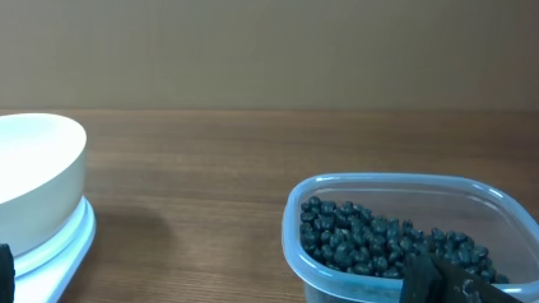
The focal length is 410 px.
the white scale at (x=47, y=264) ahead of fingertips along the approach axis:
0.177 m.
remaining stroke from fingertips to the bowl at (x=446, y=203):
0.187 m.
the white scale sideways correction:
0.134 m left.
